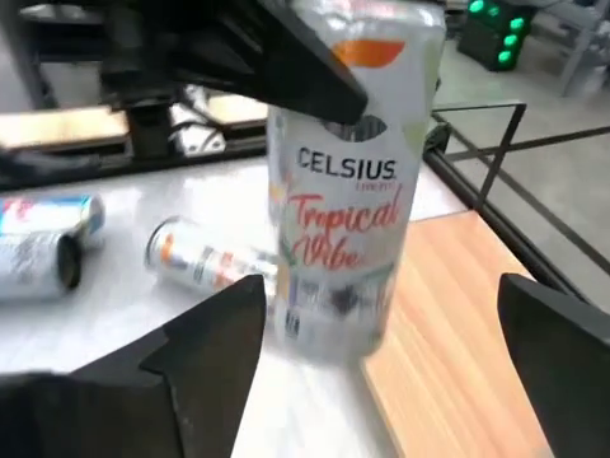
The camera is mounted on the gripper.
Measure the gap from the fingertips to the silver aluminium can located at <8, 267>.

36.7 centimetres.

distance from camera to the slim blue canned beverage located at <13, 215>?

37.5 centimetres.

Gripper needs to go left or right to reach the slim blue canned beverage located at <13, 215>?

Left.

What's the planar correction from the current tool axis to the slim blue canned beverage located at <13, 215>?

31.4 centimetres left / 6.6 centimetres down.

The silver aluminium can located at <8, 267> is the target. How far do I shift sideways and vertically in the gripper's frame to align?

28.8 centimetres left / 9.4 centimetres down.

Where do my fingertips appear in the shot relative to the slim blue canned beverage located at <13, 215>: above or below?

Below.

